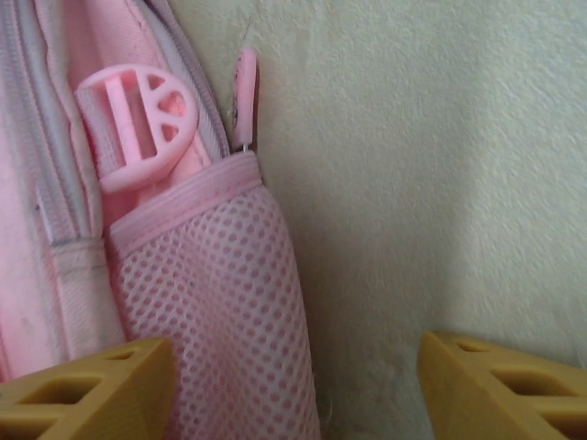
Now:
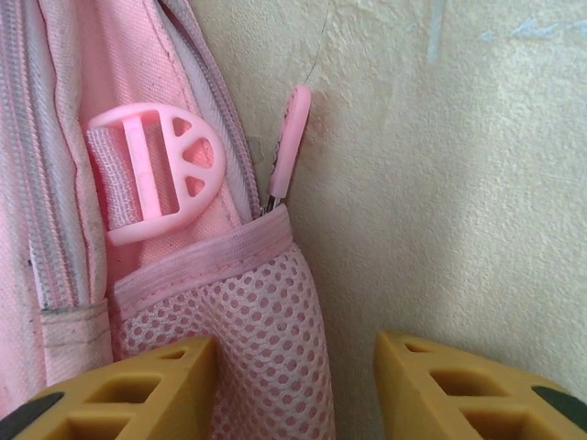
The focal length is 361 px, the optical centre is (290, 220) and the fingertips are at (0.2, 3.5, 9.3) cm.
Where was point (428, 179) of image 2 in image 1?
[344, 105]
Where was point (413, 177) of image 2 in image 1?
[332, 106]
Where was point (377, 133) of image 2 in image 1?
[301, 74]
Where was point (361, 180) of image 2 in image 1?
[293, 117]
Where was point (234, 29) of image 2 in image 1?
[183, 5]
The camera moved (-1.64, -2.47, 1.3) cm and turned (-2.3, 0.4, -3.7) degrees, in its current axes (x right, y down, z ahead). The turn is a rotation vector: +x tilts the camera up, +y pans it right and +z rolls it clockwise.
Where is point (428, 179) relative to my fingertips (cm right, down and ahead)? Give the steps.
Match in image 1: (344, 105)
Lens distortion: small
Without the rotation = (344, 105) rotated by (2.3, -0.4, 3.7) degrees = (350, 93)
Parallax in y = 93 - 179 = -86 px
Pixels from centre = 93 - 220 = -127 px
Depth = (focal length * move down - pixels from centre * move ahead) / parallax = (361 * (-2.47) - (-127) * 1.3) / (-86) = (-891.67 - (-165.1)) / (-86) = -726.57 / (-86) = 8.4 cm
Right of the camera = (x - centre x) * depth / focal length = (428 - 290) * 8.4 / 361 = 3.2 cm
Down from the camera = (y - centre y) * depth / focal length = (179 - 220) * 8.4 / 361 = -1.0 cm
Offset = (right, down, depth) - fingertips = (3.2, -1.0, 8.4) - (0.2, 3.5, 9.3) = (3.0, -4.5, -0.9) cm
Would the fingertips close on that exact spot? no
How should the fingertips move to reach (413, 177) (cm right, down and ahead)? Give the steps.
Match in image 1: (332, 106)
Lens distortion: small
Without the rotation = (332, 106) rotated by (2.3, -0.4, 3.7) degrees = (338, 93)
Parallax in y = 93 - 177 = -84 px
Pixels from centre = 93 - 220 = -127 px
Depth = (focal length * move down - pixels from centre * move ahead) / parallax = (361 * (-2.47) - (-127) * 1.3) / (-84) = (-891.67 - (-165.1)) / (-84) = -726.57 / (-84) = 8.6 cm
Right of the camera = (x - centre x) * depth / focal length = (413 - 290) * 8.6 / 361 = 2.9 cm
Down from the camera = (y - centre y) * depth / focal length = (177 - 220) * 8.6 / 361 = -1.0 cm
Offset = (right, down, depth) - fingertips = (2.9, -1.0, 8.6) - (0.2, 3.5, 9.3) = (2.7, -4.5, -0.7) cm
Would the fingertips close on that exact spot? no
